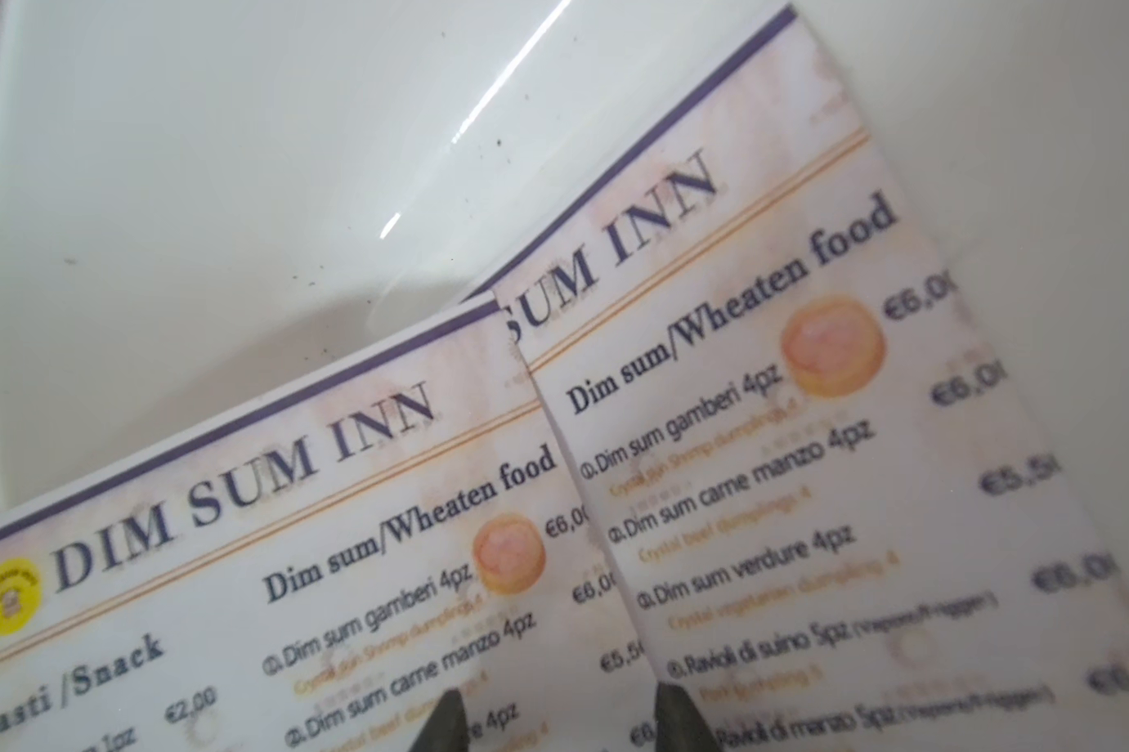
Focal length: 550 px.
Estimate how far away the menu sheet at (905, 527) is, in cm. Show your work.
Physical size ≈ 6.6 cm
Opposite edges: (656, 667), (1049, 448)
Size in pixels = sqrt((1049 - 656)^2 + (667 - 448)^2) = 450 px
Distance from the camera = focal length * physical size / size in pixels = 550 * 6.6 / 450 = 8.1 cm
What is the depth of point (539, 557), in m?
0.10
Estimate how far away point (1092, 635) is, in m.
0.07
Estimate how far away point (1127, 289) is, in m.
0.06
